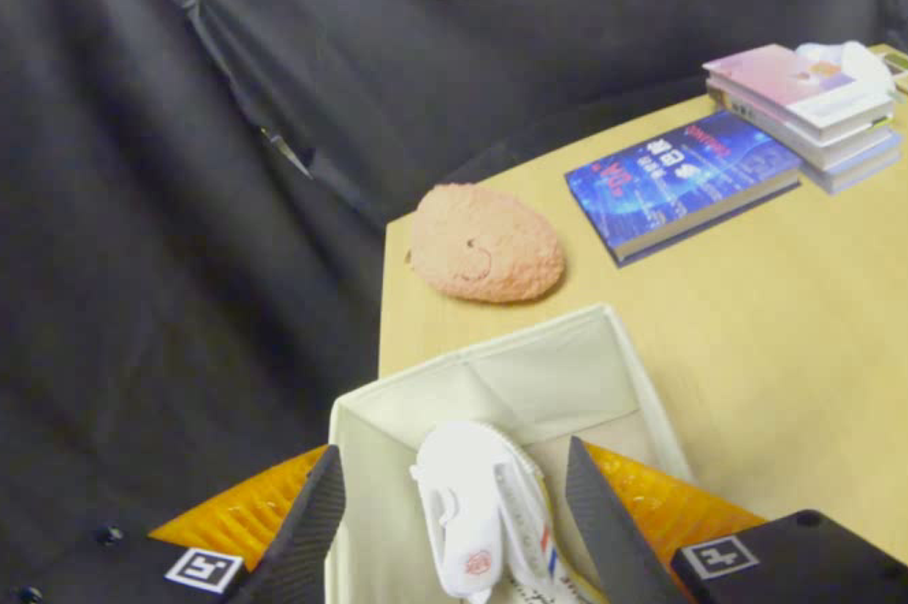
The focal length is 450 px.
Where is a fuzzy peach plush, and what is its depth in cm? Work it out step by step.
Location: (486, 245)
Opposite edges: (406, 244), (561, 244)
Apparent span = 561 - 406 = 155 px
True span ≈ 16.7 cm
Distance from the camera = focal length * true span / apparent span = 450 * 16.7 / 155 = 48.5 cm
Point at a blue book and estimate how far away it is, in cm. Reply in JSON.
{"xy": [678, 182], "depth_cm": 45.4}
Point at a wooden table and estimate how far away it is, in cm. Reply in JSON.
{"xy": [830, 350], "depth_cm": 28.1}
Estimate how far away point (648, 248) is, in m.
0.45
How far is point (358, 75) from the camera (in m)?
0.64
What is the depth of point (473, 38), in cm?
61.7
